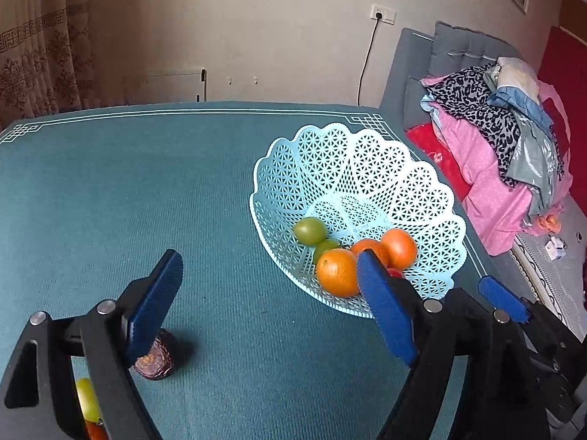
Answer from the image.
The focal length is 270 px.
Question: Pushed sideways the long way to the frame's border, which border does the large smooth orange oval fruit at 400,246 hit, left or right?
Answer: left

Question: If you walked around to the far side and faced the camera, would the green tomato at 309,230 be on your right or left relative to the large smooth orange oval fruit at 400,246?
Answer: right

